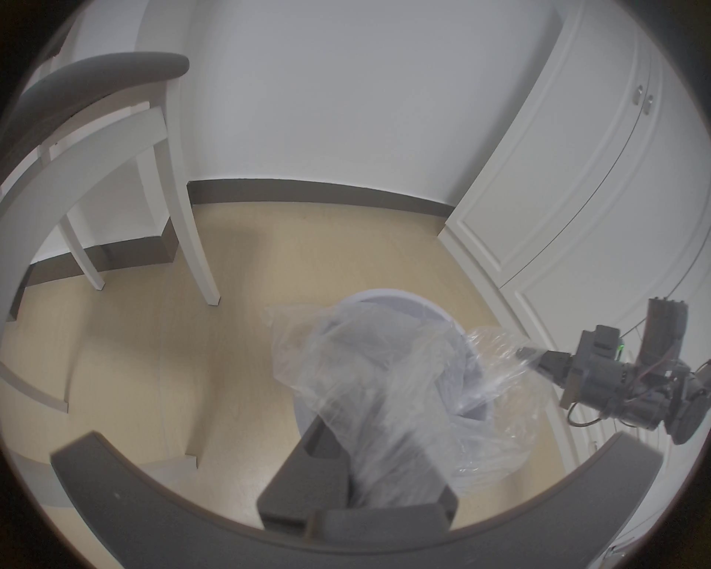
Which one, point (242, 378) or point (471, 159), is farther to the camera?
point (471, 159)

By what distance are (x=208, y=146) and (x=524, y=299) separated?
1.190 meters

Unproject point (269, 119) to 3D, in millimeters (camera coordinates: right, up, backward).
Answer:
(-257, 499, -436)

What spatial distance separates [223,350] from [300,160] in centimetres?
63.1

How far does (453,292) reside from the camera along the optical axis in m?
0.687

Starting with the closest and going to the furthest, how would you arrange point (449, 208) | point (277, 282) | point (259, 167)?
1. point (277, 282)
2. point (259, 167)
3. point (449, 208)

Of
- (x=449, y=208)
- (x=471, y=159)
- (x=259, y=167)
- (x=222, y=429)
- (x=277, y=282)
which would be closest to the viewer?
(x=222, y=429)

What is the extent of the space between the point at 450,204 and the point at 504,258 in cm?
57.8

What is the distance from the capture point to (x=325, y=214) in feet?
2.389

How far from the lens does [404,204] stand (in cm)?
94.0

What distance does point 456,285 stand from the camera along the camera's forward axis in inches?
28.49

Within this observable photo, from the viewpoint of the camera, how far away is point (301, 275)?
513 millimetres

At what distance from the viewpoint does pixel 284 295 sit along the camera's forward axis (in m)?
0.459

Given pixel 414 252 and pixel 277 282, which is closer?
pixel 277 282

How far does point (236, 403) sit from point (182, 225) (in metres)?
0.317

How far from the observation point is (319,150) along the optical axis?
58.4 cm

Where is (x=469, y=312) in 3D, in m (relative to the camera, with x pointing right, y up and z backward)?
(0.426, -0.105, -0.648)

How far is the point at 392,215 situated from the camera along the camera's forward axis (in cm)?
90.2

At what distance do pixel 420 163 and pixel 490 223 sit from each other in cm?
40.6

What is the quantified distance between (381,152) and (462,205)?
1.385 ft

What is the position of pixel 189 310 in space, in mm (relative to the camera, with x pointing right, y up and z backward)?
(-375, -58, -348)

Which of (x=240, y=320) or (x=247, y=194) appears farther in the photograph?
(x=247, y=194)

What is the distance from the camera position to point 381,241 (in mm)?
730
